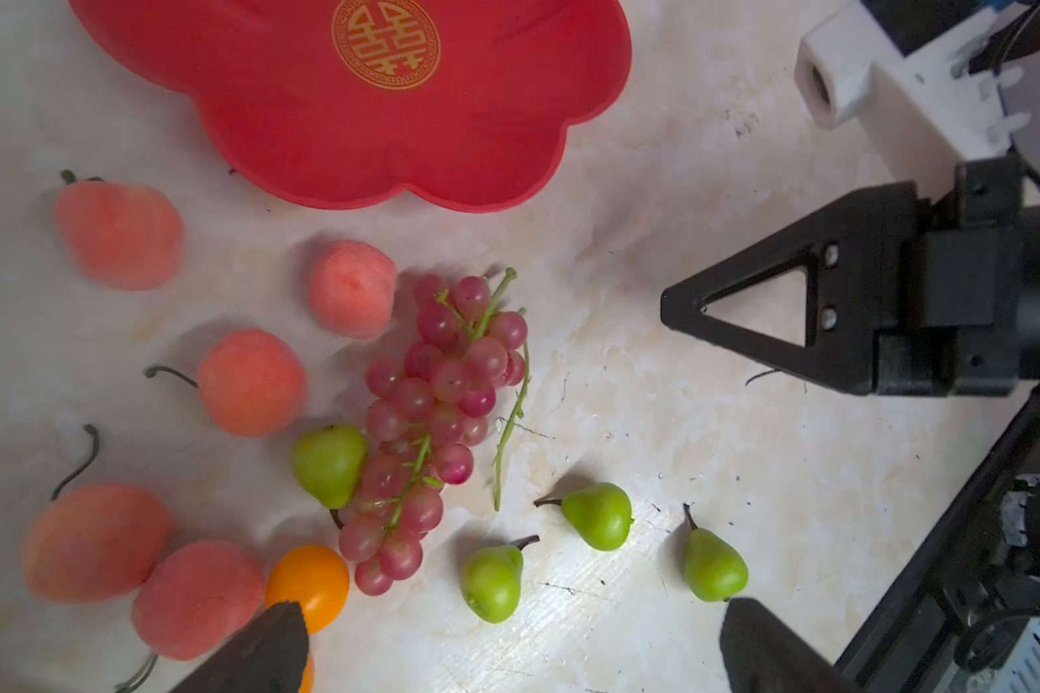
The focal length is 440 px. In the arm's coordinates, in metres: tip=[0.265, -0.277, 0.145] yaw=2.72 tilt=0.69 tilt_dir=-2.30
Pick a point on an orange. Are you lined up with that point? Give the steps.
Orange: pixel (312, 572)
Spot straight below the gripper: (439, 535)
Gap right in the picture ≈ -0.055 m
Gap up in the picture ≈ -0.008 m
Picture right, in the arm's axes = (cos(yaw), sin(yaw)) = (cos(2.72), sin(2.72)) = (-0.912, 0.409)
Picture up, in the arm's axes = (-sin(yaw), cos(yaw)) = (-0.409, -0.912)
Move = gap right × picture right + gap up × picture up = -0.055 × (-0.912, 0.409) + (-0.008) × (-0.409, -0.912) = (0.053, -0.015) m
Goal = tip + move = (0.265, -0.277) + (0.053, -0.015) = (0.318, -0.292) m
Length of the move = √(0.053² + (-0.015)²) = 0.055 m
Lined up (within 0.02 m)? 0.055 ≥ 0.02, so no
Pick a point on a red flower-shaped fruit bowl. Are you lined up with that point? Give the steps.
Red flower-shaped fruit bowl: pixel (360, 100)
Spot straight below the gripper: (439, 535)
Gap right in the picture ≈ -0.050 m
Gap up in the picture ≈ 0.217 m
Picture right, in the arm's axes = (cos(yaw), sin(yaw)) = (cos(2.72), sin(2.72)) = (-0.912, 0.409)
Picture up, in the arm's axes = (-sin(yaw), cos(yaw)) = (-0.409, -0.912)
Move = gap right × picture right + gap up × picture up = -0.050 × (-0.912, 0.409) + 0.217 × (-0.409, -0.912) = (-0.043, -0.218) m
Goal = tip + move = (0.265, -0.277) + (-0.043, -0.218) = (0.222, -0.495) m
Length of the move = √((-0.043)² + (-0.218)²) = 0.222 m
Lined up (within 0.02 m)? 0.222 ≥ 0.02, so no
